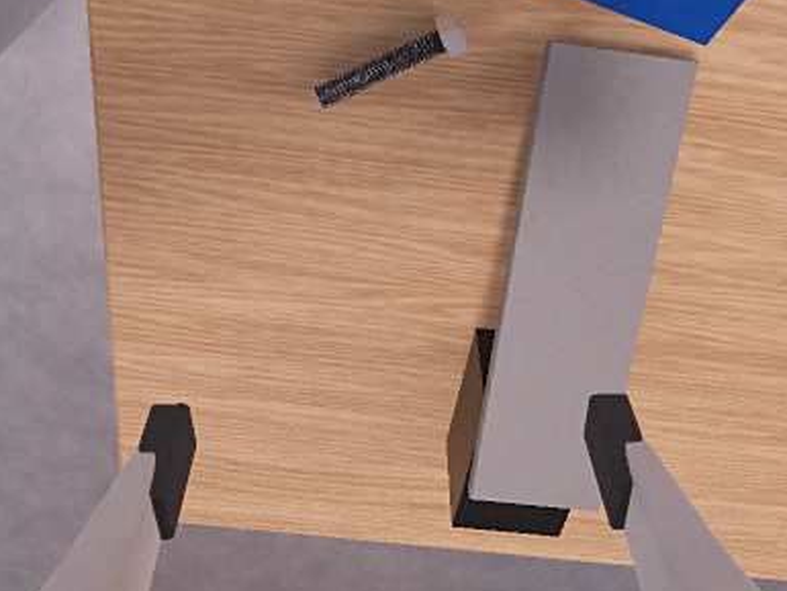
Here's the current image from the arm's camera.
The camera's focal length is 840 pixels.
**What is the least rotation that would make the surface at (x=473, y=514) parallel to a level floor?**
0 deg.

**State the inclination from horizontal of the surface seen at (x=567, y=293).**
21 deg.

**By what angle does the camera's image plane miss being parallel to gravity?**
52 deg.

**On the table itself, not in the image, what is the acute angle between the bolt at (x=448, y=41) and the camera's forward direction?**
64 deg.

